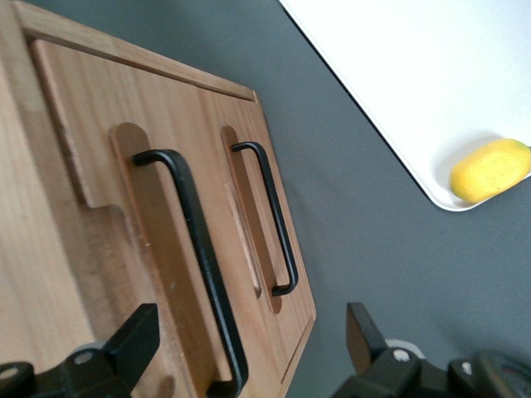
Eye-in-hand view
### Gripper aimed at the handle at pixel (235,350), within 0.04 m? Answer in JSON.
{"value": false}

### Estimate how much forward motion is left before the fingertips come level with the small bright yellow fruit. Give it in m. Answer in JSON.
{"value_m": 0.185}

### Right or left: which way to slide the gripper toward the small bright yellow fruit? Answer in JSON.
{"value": "right"}

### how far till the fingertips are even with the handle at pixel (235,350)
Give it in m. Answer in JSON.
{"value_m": 0.043}

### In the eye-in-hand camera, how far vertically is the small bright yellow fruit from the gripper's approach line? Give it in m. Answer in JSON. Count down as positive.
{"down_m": -0.065}

